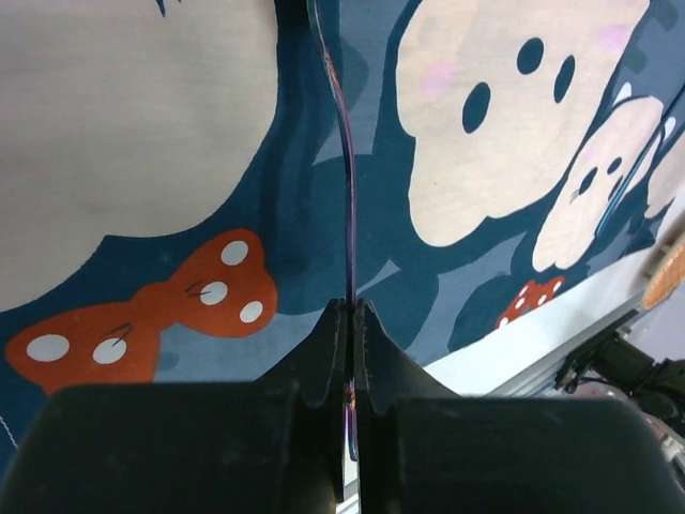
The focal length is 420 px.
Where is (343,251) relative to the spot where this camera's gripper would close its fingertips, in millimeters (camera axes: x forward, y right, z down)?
(15, -3, -22)

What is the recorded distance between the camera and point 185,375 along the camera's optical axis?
0.151 meters

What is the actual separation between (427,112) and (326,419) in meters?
0.127

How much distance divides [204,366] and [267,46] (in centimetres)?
11.1

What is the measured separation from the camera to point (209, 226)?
0.401ft

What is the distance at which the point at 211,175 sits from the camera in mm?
113

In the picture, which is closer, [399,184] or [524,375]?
[399,184]

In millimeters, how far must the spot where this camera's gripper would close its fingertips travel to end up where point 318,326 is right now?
34

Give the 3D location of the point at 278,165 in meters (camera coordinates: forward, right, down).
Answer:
(0.124, -0.021, -0.027)

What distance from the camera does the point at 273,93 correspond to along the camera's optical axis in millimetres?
111

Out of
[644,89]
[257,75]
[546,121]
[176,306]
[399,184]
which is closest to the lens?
[257,75]

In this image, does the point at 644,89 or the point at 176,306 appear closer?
the point at 176,306

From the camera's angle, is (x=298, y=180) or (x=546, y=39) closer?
(x=298, y=180)

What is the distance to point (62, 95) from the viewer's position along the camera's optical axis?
0.278 feet

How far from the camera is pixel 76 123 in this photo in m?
0.089

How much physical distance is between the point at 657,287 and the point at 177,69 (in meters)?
0.632

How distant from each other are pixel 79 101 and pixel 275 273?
0.080 meters

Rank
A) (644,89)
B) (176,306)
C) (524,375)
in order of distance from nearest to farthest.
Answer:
(176,306), (644,89), (524,375)

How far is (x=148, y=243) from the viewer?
0.114 meters

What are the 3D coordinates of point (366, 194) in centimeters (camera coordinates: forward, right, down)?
(15.3, 0.7, -2.3)

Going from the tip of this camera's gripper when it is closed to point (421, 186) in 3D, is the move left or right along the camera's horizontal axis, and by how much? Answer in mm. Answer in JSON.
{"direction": "right", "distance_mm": 29}

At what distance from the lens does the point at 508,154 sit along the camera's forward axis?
0.637 ft

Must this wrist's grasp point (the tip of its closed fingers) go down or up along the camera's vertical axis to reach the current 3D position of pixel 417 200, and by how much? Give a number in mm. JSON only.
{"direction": "up", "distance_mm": 43}

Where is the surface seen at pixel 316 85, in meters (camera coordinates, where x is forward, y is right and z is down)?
(0.117, -0.009, -0.049)

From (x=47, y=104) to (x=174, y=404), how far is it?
3.20 inches

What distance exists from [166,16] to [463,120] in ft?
0.368

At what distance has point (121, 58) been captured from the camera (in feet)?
0.285
